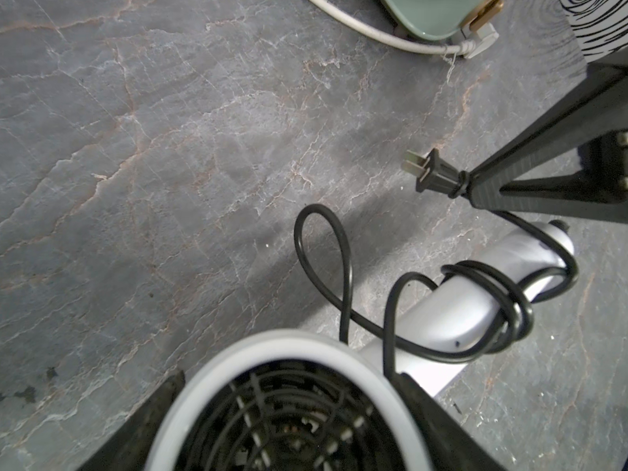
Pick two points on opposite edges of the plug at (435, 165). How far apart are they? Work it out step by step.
Real span ≈ 2.2 cm
Edges: (432, 189), (438, 152)
Apparent span = √((438 − 432)² + (189 − 152)²) = 37 px
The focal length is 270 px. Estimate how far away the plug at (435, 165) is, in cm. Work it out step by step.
Distance from the camera = focal length × real span ÷ apparent span = 270 × 2.2 ÷ 37 = 16.1 cm
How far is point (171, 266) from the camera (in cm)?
16.1
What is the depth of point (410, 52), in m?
0.273
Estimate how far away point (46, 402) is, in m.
0.131
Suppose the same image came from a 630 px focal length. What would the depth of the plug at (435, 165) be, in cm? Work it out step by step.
Distance from the camera = focal length × real span ÷ apparent span = 630 × 2.2 ÷ 37 = 37.5 cm
